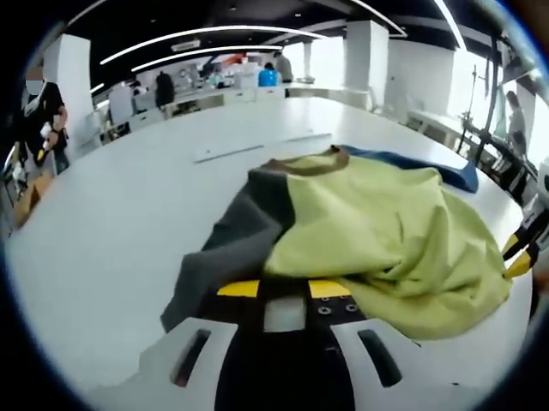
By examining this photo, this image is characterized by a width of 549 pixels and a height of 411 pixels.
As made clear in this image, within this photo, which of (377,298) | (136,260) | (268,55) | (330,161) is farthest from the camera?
(268,55)

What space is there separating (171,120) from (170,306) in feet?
2.609

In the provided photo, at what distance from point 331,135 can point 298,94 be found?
2645 mm

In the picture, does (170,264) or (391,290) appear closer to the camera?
(391,290)

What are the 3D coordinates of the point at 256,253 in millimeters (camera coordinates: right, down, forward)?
(-17, 35, 121)

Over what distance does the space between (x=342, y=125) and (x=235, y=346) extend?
515 millimetres

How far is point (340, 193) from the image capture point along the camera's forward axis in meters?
0.195

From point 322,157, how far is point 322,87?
285.0 centimetres

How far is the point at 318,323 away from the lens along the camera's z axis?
0.214 feet

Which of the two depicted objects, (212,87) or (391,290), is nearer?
(391,290)

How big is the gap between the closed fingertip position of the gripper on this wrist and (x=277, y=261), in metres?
0.012

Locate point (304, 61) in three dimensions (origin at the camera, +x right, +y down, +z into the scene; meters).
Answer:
(0.678, -4.379, 4.377)

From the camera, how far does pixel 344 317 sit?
0.068 meters

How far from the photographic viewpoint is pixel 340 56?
3513 mm

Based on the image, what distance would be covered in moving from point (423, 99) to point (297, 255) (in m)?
4.620

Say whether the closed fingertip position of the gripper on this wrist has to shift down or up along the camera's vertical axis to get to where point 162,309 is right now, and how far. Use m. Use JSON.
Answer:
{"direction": "down", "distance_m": 0.033}

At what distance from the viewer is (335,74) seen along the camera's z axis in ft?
12.778

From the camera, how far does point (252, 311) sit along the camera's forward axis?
0.074 metres

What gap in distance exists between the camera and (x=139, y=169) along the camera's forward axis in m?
0.280

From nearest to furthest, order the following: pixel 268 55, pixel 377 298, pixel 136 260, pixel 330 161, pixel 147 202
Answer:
pixel 377 298 < pixel 136 260 < pixel 147 202 < pixel 330 161 < pixel 268 55

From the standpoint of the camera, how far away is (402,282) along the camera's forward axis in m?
0.107

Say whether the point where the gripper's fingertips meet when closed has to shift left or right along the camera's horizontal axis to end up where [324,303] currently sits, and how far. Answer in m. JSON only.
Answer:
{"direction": "right", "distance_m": 0.024}

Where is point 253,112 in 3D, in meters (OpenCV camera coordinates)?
(-0.099, -0.310, 0.571)

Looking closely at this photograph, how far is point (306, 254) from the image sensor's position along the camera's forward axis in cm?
11.9

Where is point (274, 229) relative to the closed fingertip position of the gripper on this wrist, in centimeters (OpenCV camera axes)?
(-0.4, -3.0, 1.7)

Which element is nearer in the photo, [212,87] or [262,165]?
[262,165]

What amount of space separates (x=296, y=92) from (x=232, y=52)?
13.488ft
